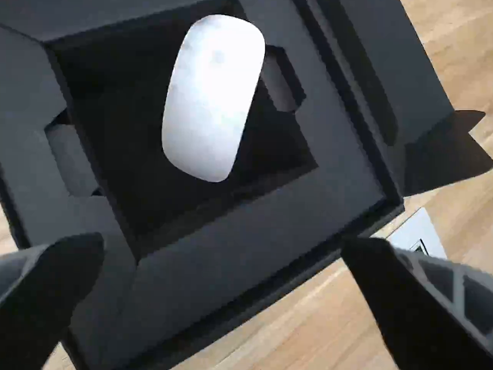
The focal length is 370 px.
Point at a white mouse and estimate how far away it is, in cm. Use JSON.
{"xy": [222, 51], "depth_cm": 23.1}
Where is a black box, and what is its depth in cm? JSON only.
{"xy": [61, 35], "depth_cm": 19.0}
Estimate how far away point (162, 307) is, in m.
0.18
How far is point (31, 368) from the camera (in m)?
0.08
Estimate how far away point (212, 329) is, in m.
0.18
